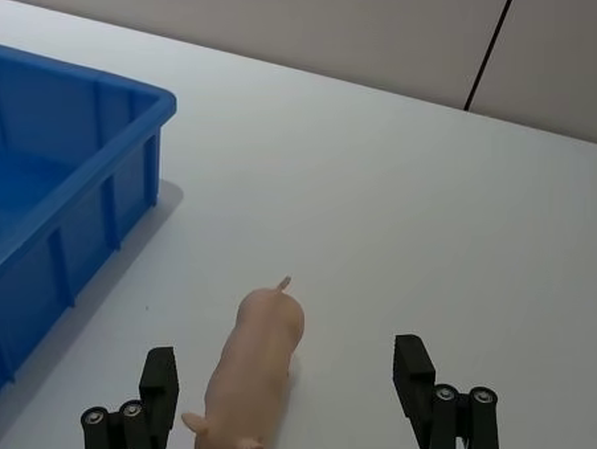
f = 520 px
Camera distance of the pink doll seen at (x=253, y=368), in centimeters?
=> Maybe 19.5cm.
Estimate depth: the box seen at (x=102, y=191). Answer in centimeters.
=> Roughly 25.8cm.
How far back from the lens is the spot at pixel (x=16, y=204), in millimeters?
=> The spot at pixel (x=16, y=204) sits about 312mm away.
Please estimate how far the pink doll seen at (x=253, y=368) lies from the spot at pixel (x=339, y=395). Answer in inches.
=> Approximately 2.9in.
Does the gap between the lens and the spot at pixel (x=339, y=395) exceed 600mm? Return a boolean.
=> False
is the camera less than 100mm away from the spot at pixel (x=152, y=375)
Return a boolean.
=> False
